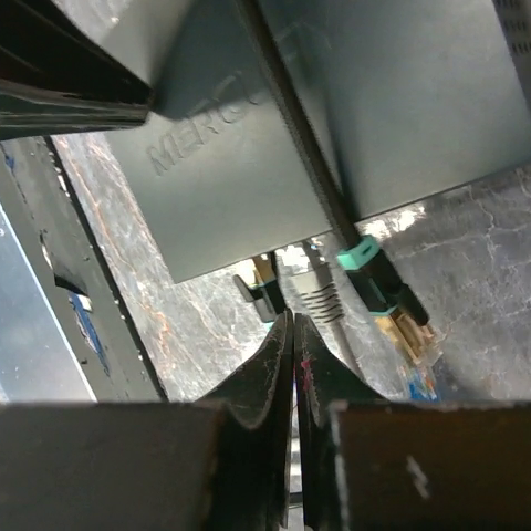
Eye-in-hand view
Q1. How far does the black plug at (x=263, y=288) lie from the point of view of this shot?
A1. 6.9 inches

Q2. Estimate the straight-line distance from the gripper tips to the grey plug at (x=319, y=292).
A2. 0.7 inches

Q3. How far left/right must the TCP travel to sit in line with the black plug at (x=263, y=288)?
A3. Left by 0.5 inches

